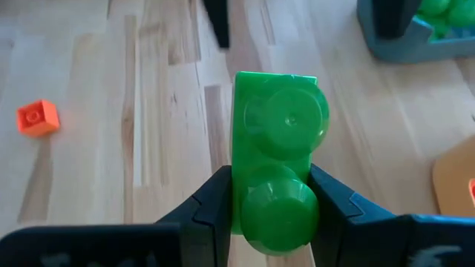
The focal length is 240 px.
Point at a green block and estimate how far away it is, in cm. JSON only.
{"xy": [280, 115], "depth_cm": 8.0}
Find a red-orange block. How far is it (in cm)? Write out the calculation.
Pixel: (37, 115)
Edges: (32, 103), (42, 135)
Size in pixels = sqrt((42 - 32)^2 + (135 - 103)^2) = 34 px
Real size: about 3.9 cm
Distance from the camera = focal length * real size / size in pixels = 240 * 3.9 / 34 = 27.5 cm
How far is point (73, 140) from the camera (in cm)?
28.6
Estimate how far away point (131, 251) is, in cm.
3.7
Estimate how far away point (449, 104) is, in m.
0.280
